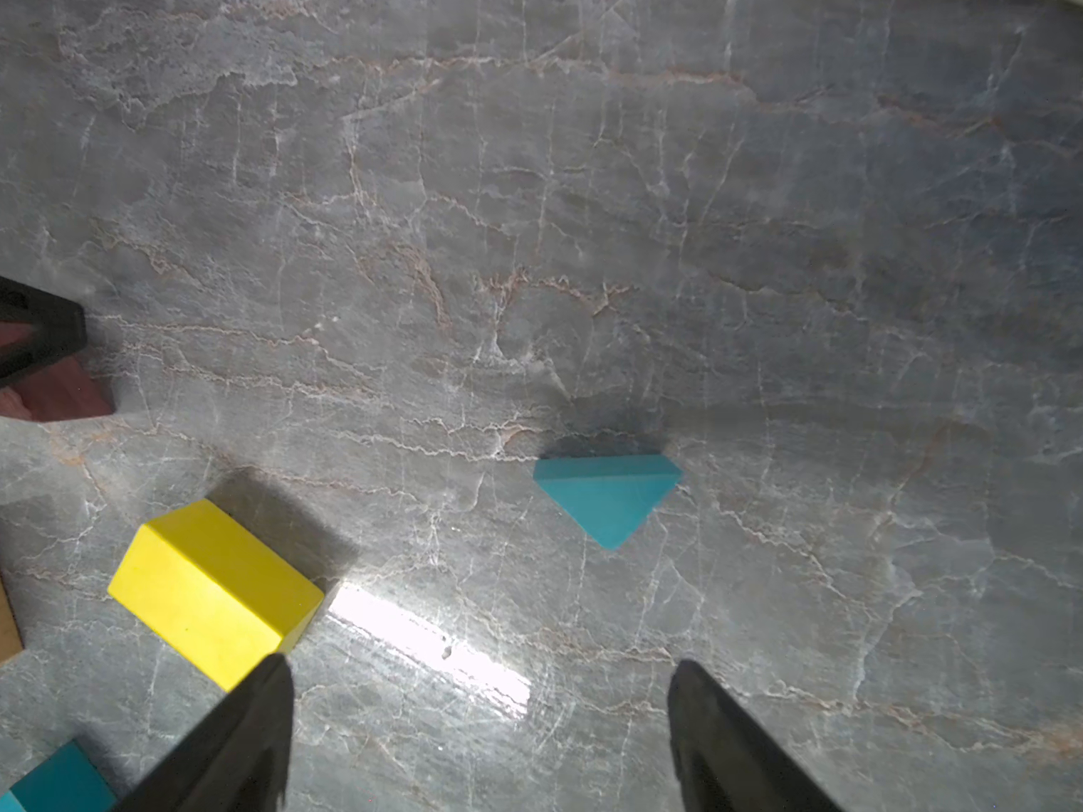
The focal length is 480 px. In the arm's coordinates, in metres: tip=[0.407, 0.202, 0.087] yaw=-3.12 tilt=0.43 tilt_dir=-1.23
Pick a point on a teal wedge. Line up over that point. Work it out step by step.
Teal wedge: at (608, 490)
Going straight down, the gripper lands at: (505, 555)
Gap right in the picture ≈ 0.031 m
Gap up in the picture ≈ 0.029 m
Picture right, in the arm's axes = (cos(yaw), sin(yaw)) = (cos(-3.12), sin(-3.12)) = (-1.000, -0.022)
Picture up, in the arm's axes = (-sin(yaw), cos(yaw)) = (0.022, -1.000)
Move = gap right × picture right + gap up × picture up = 0.031 × (-1.000, -0.022) + 0.029 × (0.022, -1.000) = (-0.030, -0.030) m
Target = tip + move = (0.407, 0.202) + (-0.030, -0.030) = (0.377, 0.172) m
Length of the move = √((-0.030)² + (-0.030)²) = 0.042 m
Already lined up (within 0.02 m)? 0.042 ≥ 0.02, so no
